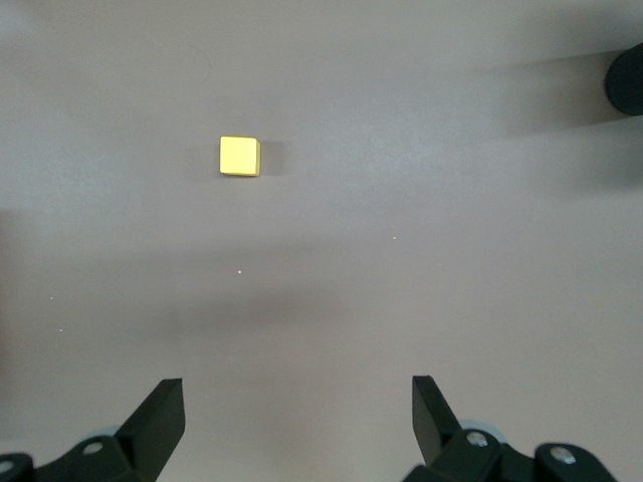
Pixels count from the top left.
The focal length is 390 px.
what's the forward distance to the block from the fingertips along the approach axis
Report lengths in centimetres. Number only. 39.5
If I want the fingers aimed exactly at the block, how do I shift them without going forward? Report lengths in centimetres. Number only. Use signs: + is left and down. [10.3, -13.4]
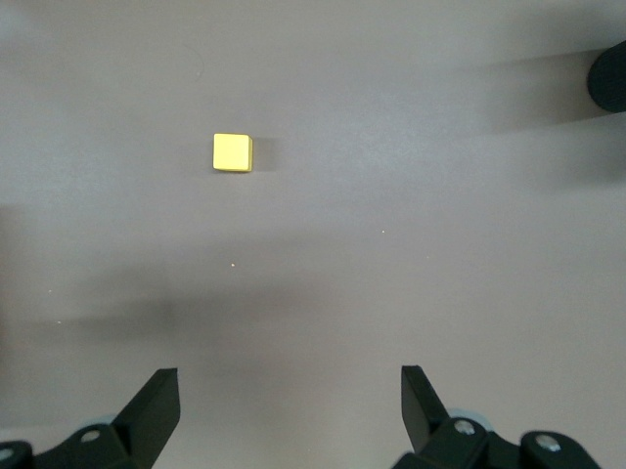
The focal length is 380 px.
what's the forward distance to the block from the fingertips along the approach axis
Report lengths in centimetres. Number only. 39.6
If I want the fingers aimed exactly at the block, how do I shift them without going forward? Report lengths in centimetres. Number only. Positive means left and down. [10.3, -13.1]
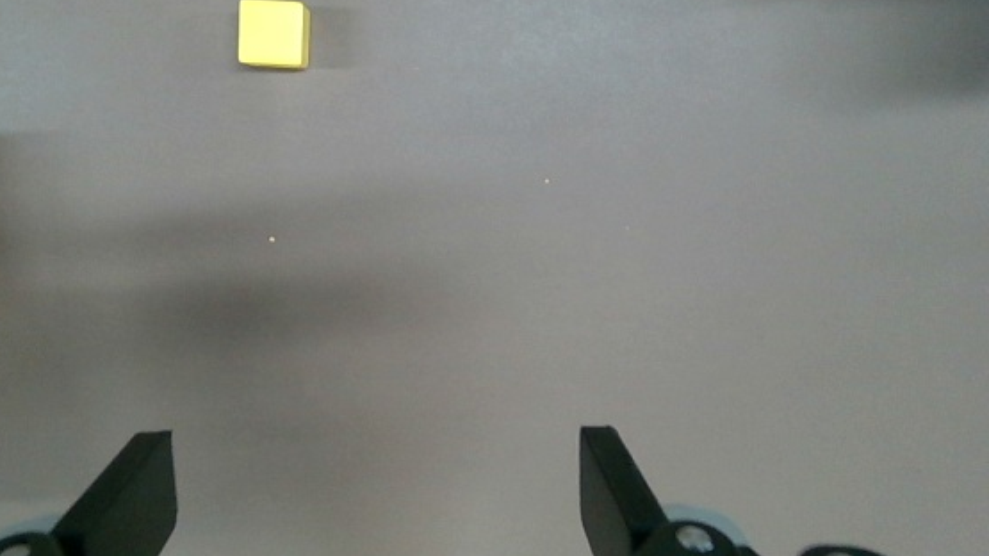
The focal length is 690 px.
what's the forward distance to the yellow block from the fingertips along the approach axis
Report lengths in centimetres. Number only. 39.5
If I want the fingers aimed exactly at the yellow block, how do I shift them without going forward? Report lengths in centimetres. Number only. Positive means left and down. [10.3, -13.7]
